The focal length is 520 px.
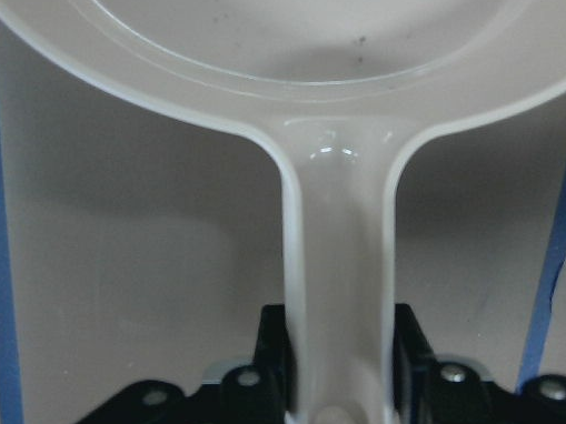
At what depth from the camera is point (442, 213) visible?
0.725 feet

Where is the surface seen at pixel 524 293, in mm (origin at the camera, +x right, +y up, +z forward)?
(110, -37, 234)

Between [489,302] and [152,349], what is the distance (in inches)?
6.00

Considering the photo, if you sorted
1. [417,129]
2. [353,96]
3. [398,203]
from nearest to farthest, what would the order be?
1. [417,129]
2. [353,96]
3. [398,203]

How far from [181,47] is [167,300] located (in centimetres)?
10.5

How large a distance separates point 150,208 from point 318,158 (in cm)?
9.2

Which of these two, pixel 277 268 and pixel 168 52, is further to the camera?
pixel 277 268

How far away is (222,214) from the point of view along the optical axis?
215 millimetres

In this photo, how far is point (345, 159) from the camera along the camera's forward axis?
5.80 inches

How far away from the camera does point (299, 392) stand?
0.142 metres

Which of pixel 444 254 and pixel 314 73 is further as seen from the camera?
pixel 444 254

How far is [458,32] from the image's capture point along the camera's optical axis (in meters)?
0.190

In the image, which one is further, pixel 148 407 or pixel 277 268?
pixel 277 268

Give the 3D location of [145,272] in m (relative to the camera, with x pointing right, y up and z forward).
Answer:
(-0.058, -0.025, 0.220)

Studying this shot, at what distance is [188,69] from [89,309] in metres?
0.111

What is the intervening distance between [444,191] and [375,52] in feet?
0.220

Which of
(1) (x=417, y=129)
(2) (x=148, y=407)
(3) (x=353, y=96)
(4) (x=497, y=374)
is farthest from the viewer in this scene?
(4) (x=497, y=374)

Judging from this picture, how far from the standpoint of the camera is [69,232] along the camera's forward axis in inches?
8.38

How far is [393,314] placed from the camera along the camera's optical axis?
141 millimetres

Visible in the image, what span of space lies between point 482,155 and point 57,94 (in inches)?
6.72

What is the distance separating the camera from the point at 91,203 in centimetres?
21.0

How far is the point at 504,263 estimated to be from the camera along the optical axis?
0.753ft

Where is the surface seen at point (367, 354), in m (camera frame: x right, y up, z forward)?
(0.024, -0.040, 0.145)
